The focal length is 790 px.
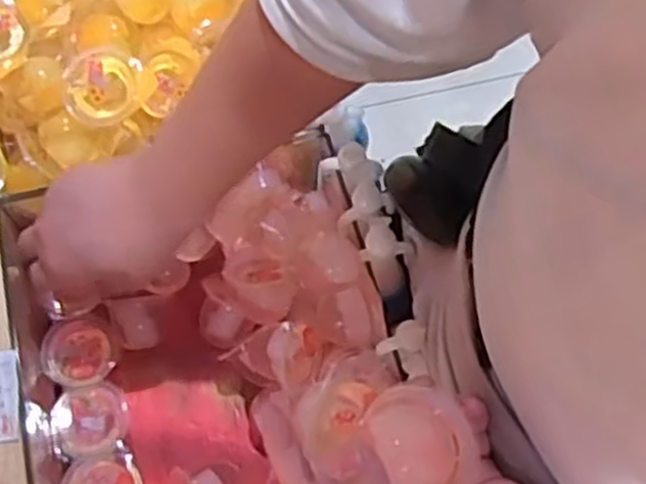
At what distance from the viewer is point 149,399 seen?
603 mm

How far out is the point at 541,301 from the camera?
1.071 ft

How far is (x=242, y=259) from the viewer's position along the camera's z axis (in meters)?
0.580

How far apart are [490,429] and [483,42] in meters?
0.194

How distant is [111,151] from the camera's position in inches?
22.75

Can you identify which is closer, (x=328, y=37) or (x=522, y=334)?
(x=522, y=334)

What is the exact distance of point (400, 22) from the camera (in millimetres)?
372

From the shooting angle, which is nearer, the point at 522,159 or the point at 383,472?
the point at 383,472

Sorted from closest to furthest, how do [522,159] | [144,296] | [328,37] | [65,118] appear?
1. [522,159]
2. [328,37]
3. [65,118]
4. [144,296]

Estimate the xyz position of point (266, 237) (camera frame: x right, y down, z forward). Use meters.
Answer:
(-0.042, -0.003, 0.576)

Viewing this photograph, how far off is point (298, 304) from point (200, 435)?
13.6 cm

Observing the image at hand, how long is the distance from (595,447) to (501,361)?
0.071 meters

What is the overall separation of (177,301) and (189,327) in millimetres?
22

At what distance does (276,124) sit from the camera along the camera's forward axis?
0.449 metres

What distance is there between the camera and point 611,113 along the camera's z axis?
0.922 feet

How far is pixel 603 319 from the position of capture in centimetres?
29.0

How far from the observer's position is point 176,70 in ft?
1.885

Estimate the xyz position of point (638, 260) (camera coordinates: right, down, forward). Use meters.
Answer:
(0.108, 0.006, 0.272)

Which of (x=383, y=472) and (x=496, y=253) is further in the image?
(x=496, y=253)

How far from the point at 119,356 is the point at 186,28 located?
25.6cm

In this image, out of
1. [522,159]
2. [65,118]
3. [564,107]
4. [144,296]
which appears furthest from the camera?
[144,296]

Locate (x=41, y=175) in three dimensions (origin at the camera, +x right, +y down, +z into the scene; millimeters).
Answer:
(-208, -49, 578)

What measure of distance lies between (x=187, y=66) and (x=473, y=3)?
0.280 meters
